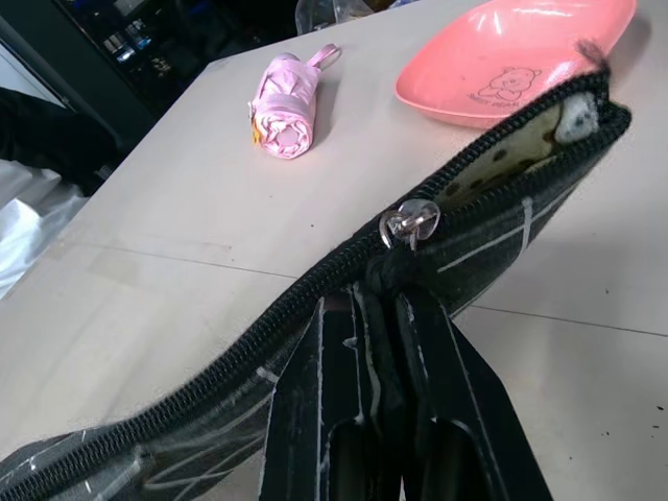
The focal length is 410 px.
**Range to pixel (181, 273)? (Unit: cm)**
36.1cm.

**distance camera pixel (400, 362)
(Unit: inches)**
2.7in.

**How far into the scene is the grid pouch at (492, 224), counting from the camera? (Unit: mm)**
88mm.

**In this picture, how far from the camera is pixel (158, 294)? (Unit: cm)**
35.9cm.

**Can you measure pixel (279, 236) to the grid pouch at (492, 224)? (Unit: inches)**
9.8in.

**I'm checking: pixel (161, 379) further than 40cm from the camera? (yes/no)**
No.

